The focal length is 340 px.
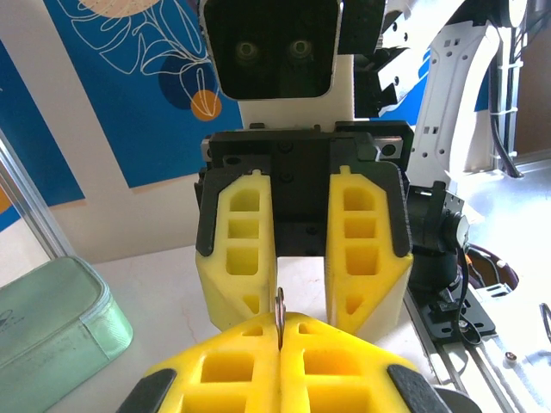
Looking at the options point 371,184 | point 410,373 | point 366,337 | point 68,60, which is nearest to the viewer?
point 410,373

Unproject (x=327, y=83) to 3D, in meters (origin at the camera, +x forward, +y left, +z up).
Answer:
(0.127, -0.019, 0.046)

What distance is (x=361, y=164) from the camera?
0.129m

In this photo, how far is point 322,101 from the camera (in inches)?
6.04

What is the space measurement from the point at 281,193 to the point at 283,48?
61 mm

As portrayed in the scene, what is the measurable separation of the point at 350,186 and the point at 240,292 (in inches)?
2.13

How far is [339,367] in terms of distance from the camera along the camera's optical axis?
0.073 meters

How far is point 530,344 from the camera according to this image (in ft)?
1.147

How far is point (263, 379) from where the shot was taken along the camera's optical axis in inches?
2.45

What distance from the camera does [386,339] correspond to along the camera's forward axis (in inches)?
15.65

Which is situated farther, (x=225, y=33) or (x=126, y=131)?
(x=126, y=131)

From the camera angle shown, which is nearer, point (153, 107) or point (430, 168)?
point (430, 168)

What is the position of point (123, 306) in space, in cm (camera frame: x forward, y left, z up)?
(58.1, 26.3, -17.4)

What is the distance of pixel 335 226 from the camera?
113mm

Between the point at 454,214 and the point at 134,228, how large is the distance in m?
0.687

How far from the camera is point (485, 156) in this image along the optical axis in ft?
2.283

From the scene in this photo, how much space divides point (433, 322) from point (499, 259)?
0.498 feet

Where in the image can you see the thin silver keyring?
(279, 308)
